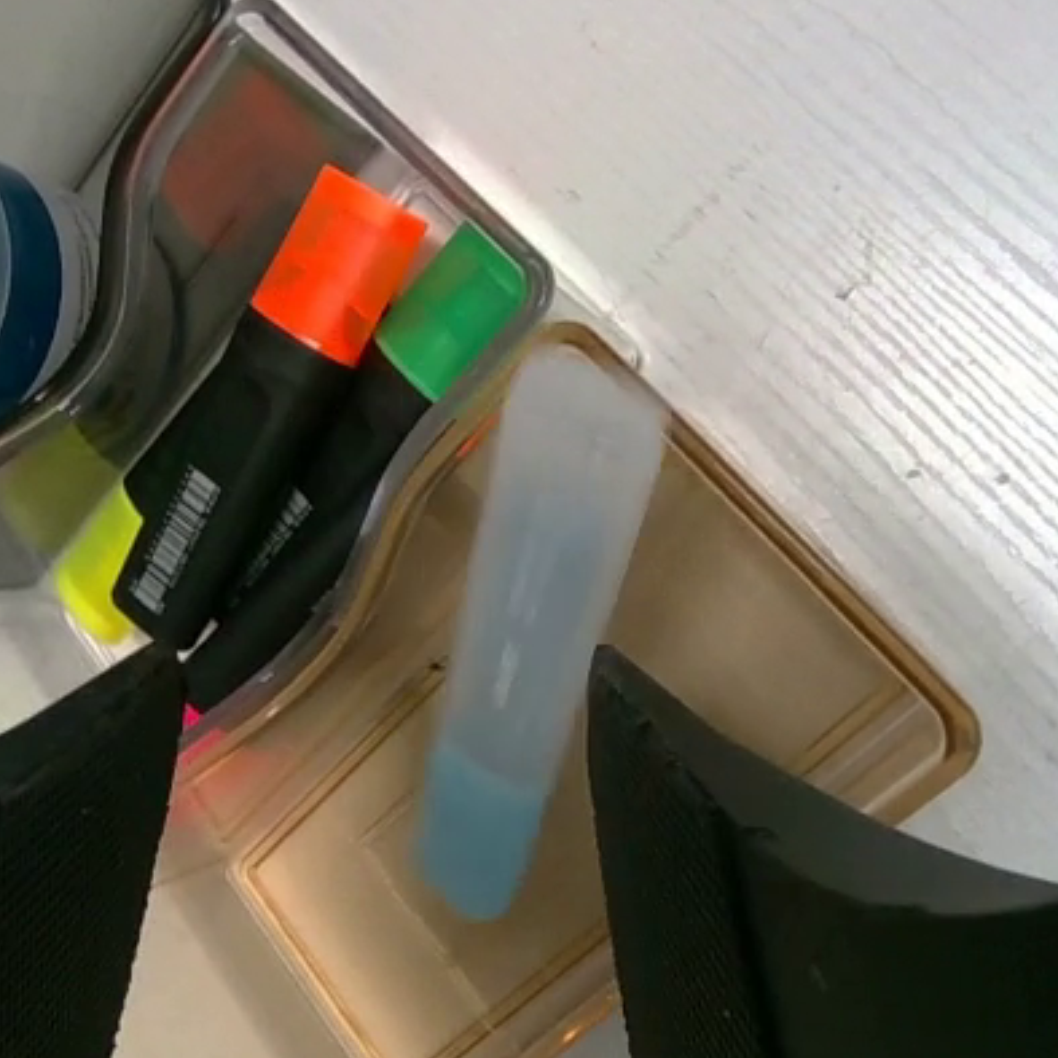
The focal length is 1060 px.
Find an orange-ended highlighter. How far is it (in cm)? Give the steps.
Pixel: (213, 482)
Opposite edges: (128, 617), (381, 196)
Apparent span = √((381 − 128)² + (617 − 196)²) = 491 px
Real span ≈ 10.4 cm
Depth = focal length × real span ÷ apparent span = 1060 × 10.4 ÷ 491 = 22.5 cm
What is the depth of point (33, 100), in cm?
25.7
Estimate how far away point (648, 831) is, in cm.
10.9
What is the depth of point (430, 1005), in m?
0.229
